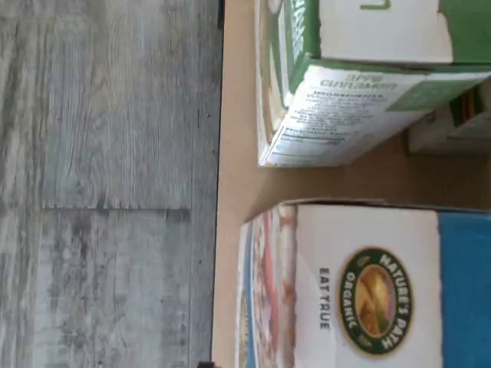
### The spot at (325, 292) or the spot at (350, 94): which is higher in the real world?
The spot at (325, 292)

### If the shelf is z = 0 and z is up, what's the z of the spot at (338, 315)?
Roughly 20.6 cm

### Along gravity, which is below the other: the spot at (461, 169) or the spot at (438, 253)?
The spot at (461, 169)

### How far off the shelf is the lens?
Roughly 33.8 cm

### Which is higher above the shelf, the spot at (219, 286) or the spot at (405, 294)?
The spot at (405, 294)

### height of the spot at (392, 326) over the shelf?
Roughly 20.5 cm

